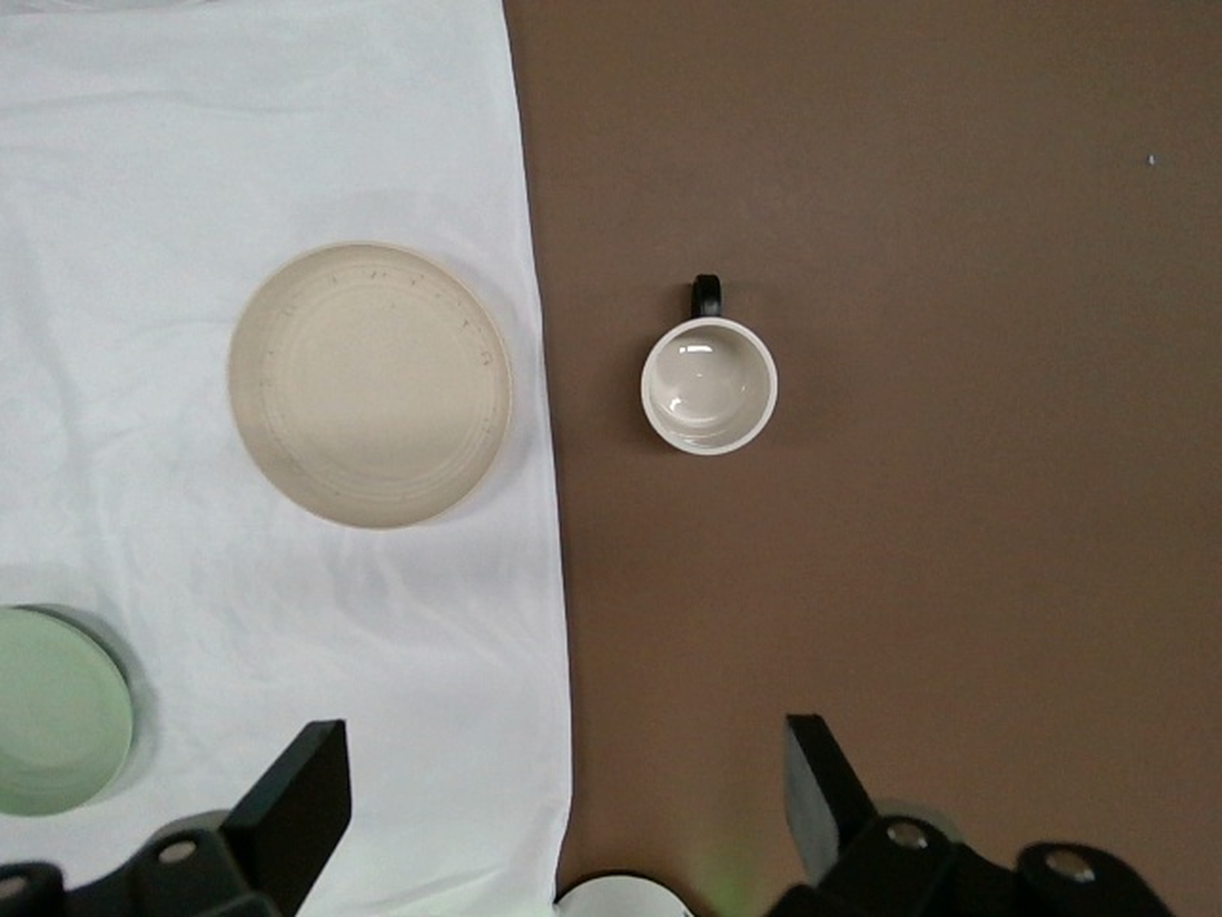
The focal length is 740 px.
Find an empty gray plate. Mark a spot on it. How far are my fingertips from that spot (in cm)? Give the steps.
Where the fingertips would meet: pixel (567, 730), depth: about 16.4 cm
Empty gray plate: pixel (371, 383), depth: about 59.6 cm
Forward = object depth - fingertip depth = 59.6 - 16.4 = 43.2 cm
Right of the fingertips: about -18.6 cm
Down from the fingertips: about -12.3 cm
Distance = sqrt(forward^2 + right^2 + down^2) = sqrt(43.2^2 + (-18.6)^2 + (-12.3)^2) = 48.6 cm
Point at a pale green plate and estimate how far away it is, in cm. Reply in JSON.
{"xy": [58, 709], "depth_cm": 66.2}
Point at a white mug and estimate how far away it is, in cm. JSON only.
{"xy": [707, 388], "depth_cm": 59.5}
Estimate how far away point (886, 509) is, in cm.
61.5
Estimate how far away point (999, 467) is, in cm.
60.5
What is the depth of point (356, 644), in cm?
64.3
